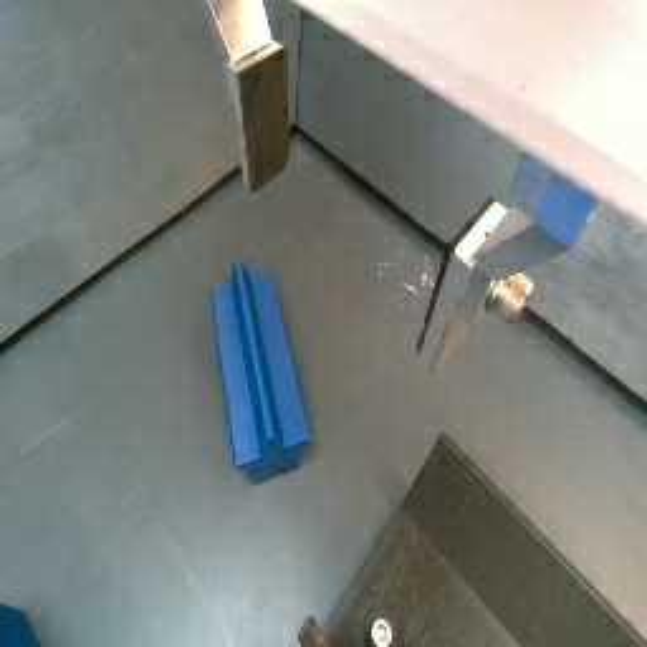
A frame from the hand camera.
Query: hey which is further back, point (x=410, y=521) or point (x=74, y=367)
A) point (x=74, y=367) B) point (x=410, y=521)
Result: A
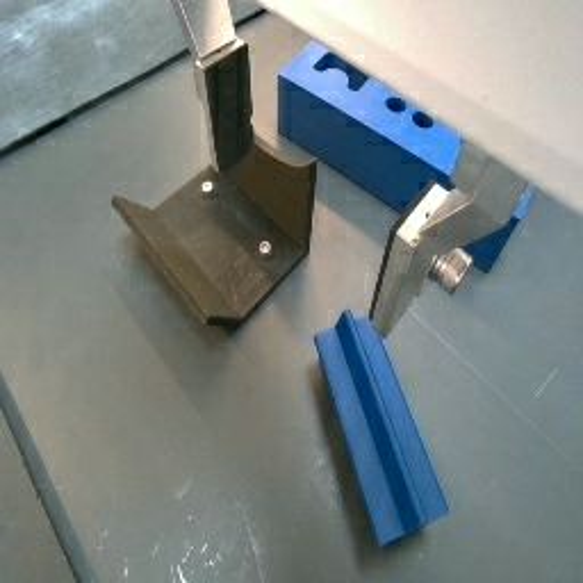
Query: hey which is further back, point (x=253, y=94) or the dark olive fixture near (x=222, y=228)
A) point (x=253, y=94) B) the dark olive fixture near (x=222, y=228)
Result: A
